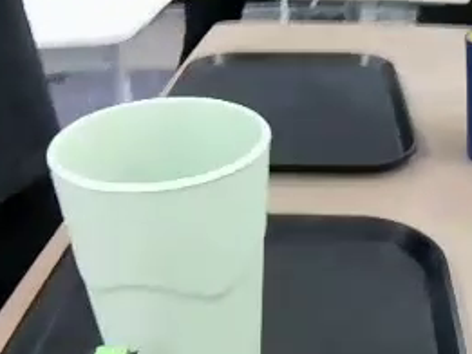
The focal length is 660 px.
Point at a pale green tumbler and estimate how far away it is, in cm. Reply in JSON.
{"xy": [151, 210], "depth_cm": 21.6}
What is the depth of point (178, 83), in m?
0.778
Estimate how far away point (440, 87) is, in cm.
78.9
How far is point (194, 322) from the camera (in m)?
0.249
